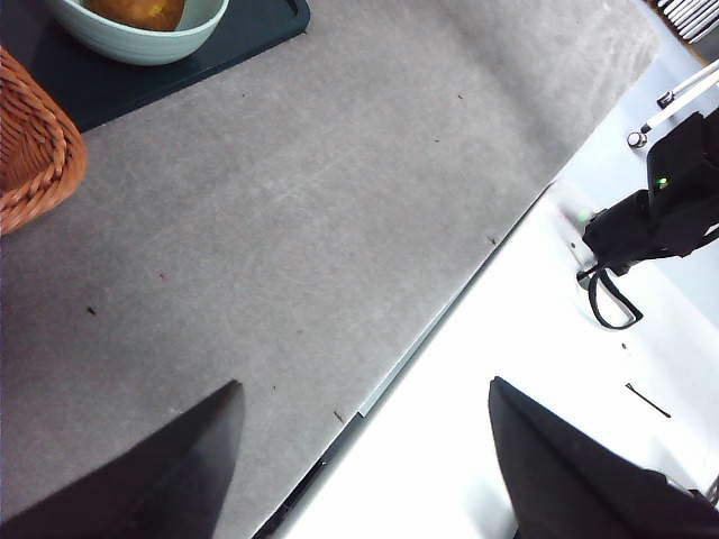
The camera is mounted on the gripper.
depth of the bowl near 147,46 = 31.6 centimeters
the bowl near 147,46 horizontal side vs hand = left
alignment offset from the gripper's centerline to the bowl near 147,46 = 13.7 centimeters to the left, 9.0 centimeters up
